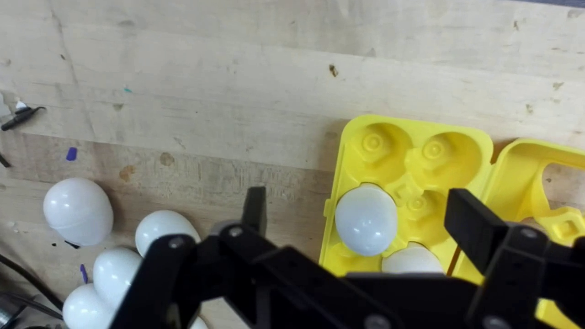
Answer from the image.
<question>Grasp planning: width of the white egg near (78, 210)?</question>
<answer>5.7 cm</answer>
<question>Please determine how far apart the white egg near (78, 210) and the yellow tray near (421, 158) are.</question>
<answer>approx 27.2 cm</answer>
